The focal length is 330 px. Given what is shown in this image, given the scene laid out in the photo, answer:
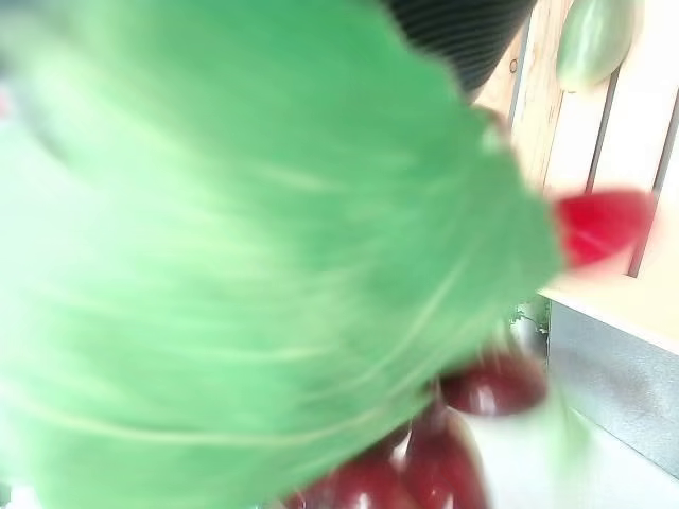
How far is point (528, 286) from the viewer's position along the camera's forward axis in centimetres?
6.9

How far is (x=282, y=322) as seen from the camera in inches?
2.57

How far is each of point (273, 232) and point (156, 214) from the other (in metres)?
0.020

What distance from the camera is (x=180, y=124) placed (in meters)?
0.065

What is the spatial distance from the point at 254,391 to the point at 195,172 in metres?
0.044

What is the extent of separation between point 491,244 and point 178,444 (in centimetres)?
7.4

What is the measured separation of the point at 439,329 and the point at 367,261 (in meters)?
0.021

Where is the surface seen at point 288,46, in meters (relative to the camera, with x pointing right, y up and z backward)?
(-0.006, 0.040, -0.060)

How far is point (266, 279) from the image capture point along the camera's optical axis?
6.1 centimetres

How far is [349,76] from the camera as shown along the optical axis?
0.217 feet

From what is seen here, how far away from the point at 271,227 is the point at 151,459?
0.051 metres

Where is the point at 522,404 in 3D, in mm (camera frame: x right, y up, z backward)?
(46, -31, -77)

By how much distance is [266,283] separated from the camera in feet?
0.201

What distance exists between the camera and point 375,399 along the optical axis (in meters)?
0.066

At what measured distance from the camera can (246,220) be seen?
63mm

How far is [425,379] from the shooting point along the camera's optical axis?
67 millimetres

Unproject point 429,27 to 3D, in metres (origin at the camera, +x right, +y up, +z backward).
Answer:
(0.021, 0.047, -0.065)
